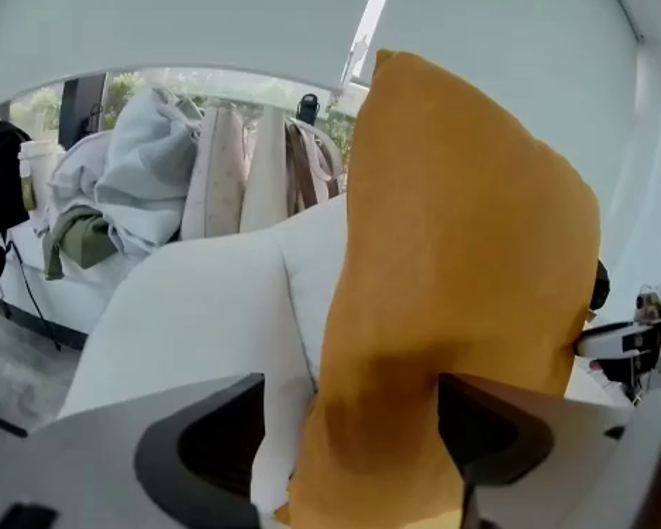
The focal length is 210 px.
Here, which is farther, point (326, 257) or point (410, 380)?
point (326, 257)

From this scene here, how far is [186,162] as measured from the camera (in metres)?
0.249

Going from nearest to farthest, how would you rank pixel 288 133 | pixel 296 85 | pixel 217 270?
pixel 217 270
pixel 288 133
pixel 296 85

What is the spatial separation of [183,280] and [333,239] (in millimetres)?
154

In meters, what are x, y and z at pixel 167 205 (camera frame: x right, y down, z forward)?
(-0.239, -0.088, 0.272)

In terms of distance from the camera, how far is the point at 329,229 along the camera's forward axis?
9.54 inches

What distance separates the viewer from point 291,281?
222mm

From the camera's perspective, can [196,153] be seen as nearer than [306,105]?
Yes

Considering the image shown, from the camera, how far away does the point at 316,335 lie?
9.10 inches

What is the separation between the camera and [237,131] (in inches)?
10.48

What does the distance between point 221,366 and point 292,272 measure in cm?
11.1

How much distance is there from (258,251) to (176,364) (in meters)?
0.126

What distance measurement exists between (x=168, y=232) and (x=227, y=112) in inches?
7.44

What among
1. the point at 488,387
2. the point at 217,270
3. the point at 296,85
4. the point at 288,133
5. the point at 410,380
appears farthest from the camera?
the point at 296,85

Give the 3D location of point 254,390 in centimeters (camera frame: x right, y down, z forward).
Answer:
(-3.9, 6.2, 9.5)

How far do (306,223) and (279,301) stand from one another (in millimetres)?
92

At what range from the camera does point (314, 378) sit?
0.239 meters

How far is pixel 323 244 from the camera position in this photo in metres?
0.236

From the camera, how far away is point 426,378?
0.311ft

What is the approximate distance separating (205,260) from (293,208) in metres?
0.187

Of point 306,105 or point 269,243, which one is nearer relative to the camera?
point 269,243

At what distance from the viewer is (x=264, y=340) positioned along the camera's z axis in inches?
7.60

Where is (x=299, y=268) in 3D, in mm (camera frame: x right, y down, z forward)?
(-33, 4, 225)
